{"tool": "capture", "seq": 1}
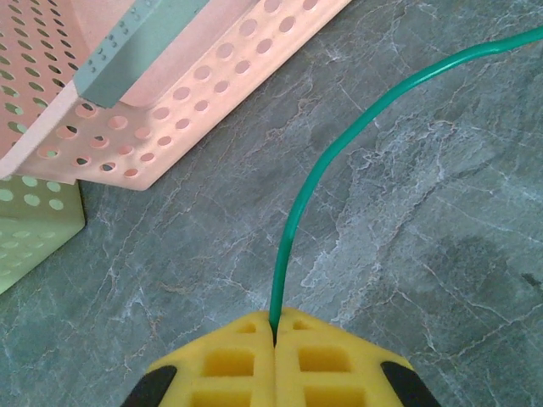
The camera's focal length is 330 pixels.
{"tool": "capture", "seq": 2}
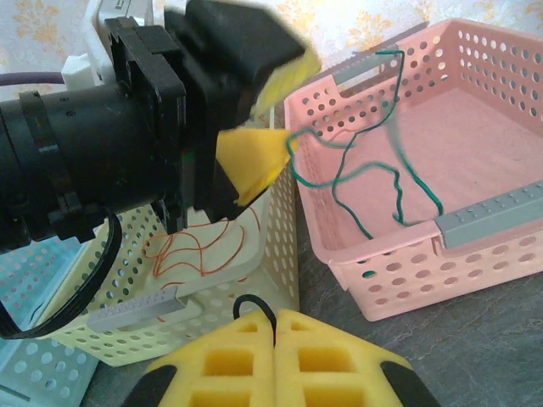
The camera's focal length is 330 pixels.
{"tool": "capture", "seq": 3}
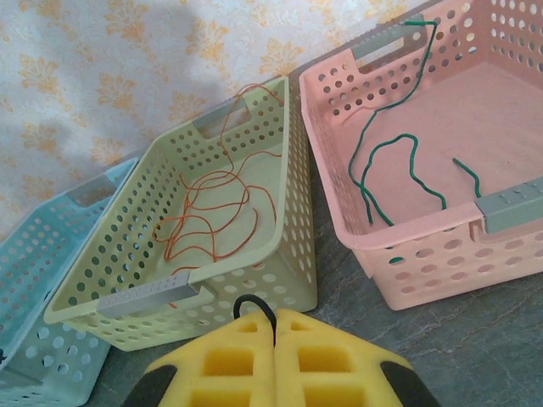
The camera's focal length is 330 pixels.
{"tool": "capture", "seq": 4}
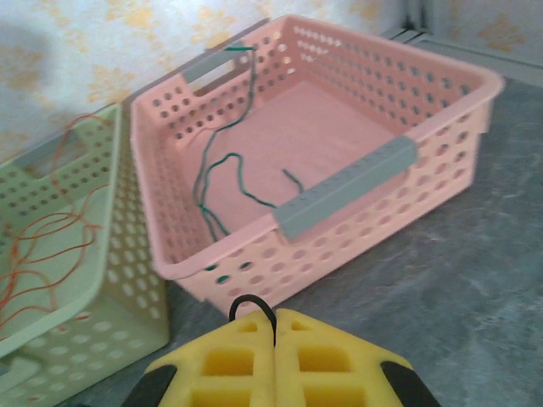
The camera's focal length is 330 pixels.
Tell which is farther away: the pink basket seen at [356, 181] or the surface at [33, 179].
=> surface at [33, 179]
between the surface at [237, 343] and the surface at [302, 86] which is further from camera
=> surface at [302, 86]
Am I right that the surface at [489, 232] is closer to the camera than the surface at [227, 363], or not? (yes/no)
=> no
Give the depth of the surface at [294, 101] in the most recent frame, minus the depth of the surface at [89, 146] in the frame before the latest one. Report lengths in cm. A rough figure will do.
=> -8
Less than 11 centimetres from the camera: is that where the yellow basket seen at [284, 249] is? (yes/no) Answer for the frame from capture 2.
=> no
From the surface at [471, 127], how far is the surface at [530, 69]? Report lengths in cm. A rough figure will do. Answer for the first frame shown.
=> 3
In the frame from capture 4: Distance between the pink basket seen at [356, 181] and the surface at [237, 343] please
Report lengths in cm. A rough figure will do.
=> 11
